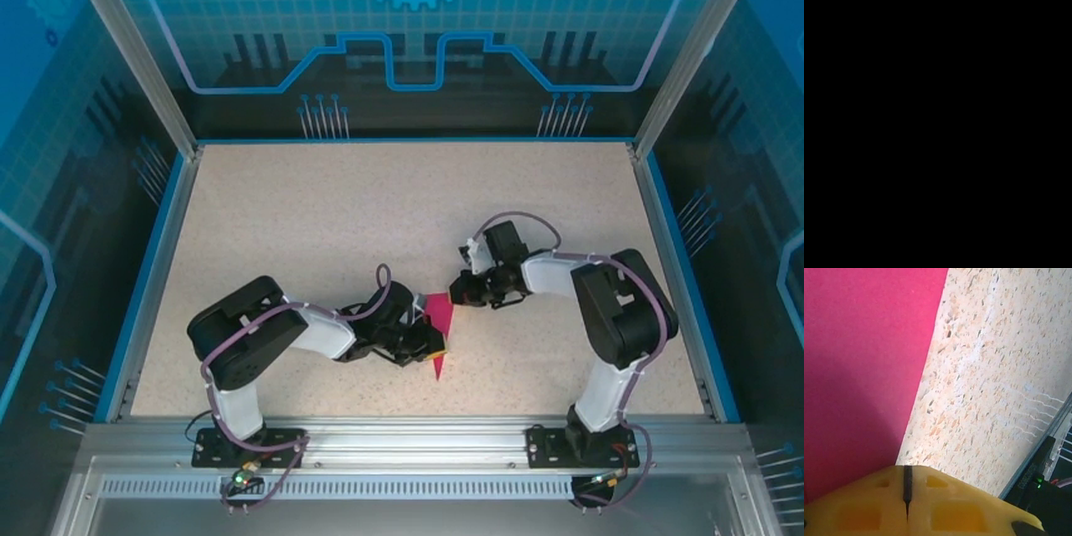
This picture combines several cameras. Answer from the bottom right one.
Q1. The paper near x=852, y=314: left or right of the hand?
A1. left

